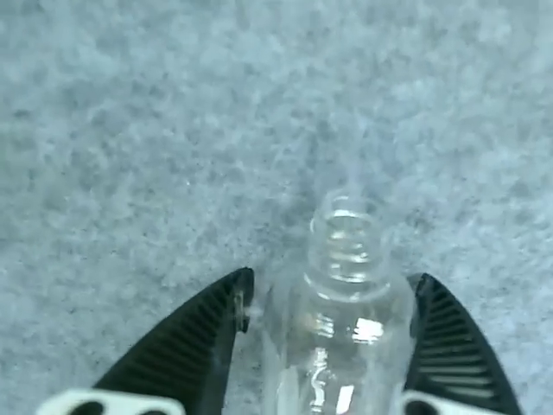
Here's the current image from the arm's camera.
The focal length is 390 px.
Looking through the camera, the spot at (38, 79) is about 10.1 centimetres away.
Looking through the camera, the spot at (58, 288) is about 13.6 centimetres away.
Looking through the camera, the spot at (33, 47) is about 9.7 centimetres away.
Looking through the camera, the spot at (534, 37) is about 8.8 centimetres away.
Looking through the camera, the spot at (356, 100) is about 9.7 centimetres away.
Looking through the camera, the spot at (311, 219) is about 11.4 centimetres away.
